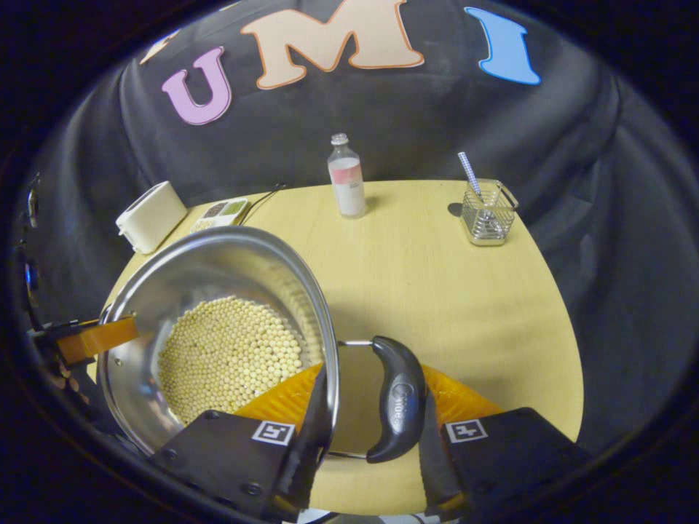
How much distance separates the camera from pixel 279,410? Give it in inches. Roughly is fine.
3 in, roughly.
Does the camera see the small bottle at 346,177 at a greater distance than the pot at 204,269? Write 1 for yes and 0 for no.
1
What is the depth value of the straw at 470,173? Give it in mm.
About 354 mm from the camera.
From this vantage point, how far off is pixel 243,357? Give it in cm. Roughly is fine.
Estimated at 18 cm.
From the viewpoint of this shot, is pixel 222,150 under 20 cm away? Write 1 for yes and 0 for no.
0
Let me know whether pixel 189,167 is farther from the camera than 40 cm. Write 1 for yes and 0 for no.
1
